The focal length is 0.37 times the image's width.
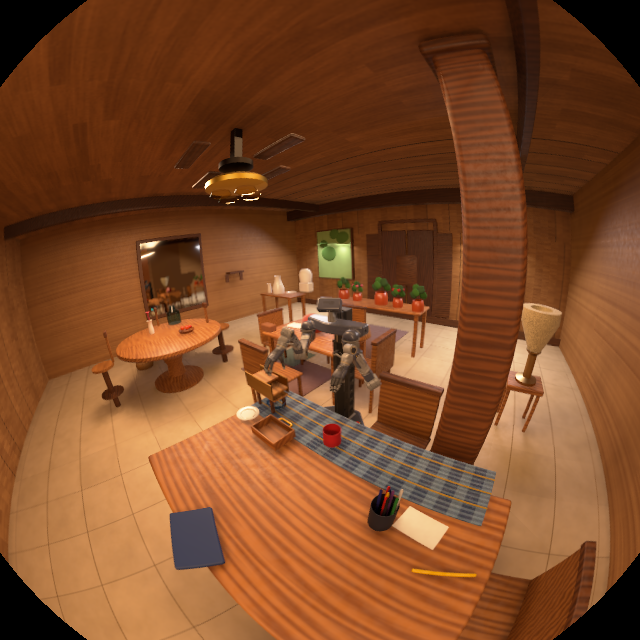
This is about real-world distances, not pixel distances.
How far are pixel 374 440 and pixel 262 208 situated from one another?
6.900 meters

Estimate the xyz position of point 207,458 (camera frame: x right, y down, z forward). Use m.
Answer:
(-0.626, 0.770, 1.069)

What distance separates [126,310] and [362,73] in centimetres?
599.5

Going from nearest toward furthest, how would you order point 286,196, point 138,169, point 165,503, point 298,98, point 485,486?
1. point 485,486
2. point 165,503
3. point 298,98
4. point 138,169
5. point 286,196

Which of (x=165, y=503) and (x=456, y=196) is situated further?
(x=456, y=196)

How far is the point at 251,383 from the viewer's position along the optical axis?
1546 millimetres

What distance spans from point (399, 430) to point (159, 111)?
10.864 ft

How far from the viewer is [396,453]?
1076mm

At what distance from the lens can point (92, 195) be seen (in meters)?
2.115

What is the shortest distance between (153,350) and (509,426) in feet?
14.332

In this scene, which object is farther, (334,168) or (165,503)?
(334,168)

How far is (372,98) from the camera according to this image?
1.411m

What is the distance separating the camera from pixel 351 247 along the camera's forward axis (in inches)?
250.81

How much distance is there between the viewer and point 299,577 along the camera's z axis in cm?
48.6

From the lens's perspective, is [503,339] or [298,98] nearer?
[503,339]

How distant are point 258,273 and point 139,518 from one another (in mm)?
6714

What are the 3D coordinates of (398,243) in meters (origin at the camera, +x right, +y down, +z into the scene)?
(1.934, -1.885, 5.454)

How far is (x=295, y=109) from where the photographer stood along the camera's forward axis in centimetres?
160.2

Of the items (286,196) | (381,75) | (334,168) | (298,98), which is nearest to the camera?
(381,75)

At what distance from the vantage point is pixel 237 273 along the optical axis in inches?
254.79

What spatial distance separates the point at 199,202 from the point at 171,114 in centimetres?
298.1

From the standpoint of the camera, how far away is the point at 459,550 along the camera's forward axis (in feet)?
1.596

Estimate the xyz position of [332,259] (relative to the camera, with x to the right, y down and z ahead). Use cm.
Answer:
(36.9, -178.8, 688.7)
